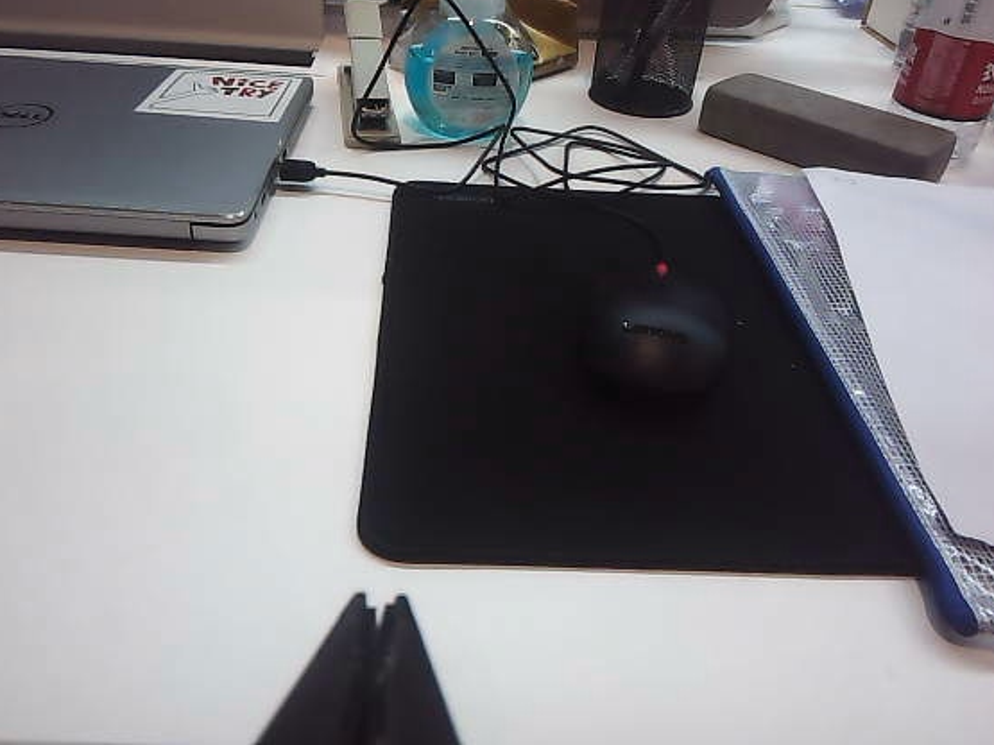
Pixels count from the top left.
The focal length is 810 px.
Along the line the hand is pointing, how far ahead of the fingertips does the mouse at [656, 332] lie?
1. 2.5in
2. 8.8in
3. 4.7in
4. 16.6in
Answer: 2.
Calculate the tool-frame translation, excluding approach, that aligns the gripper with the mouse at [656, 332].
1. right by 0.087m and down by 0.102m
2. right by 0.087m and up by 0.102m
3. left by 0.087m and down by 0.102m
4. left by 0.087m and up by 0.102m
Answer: 1.
